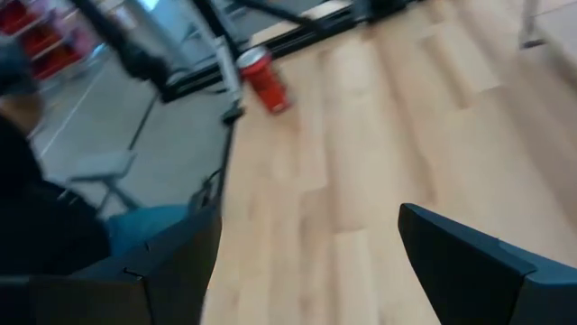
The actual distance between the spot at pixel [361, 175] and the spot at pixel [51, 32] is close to 496.0 centimeters.
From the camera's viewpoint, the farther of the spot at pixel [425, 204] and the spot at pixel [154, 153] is the spot at pixel [154, 153].
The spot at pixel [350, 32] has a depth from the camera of 66.3 centimeters.
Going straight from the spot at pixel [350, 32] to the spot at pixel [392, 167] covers 39.3 centimeters.
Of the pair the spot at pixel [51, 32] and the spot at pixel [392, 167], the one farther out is the spot at pixel [51, 32].
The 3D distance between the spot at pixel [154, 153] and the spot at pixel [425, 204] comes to 229.3 centimeters.
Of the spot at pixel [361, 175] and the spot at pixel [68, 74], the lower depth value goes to the spot at pixel [361, 175].
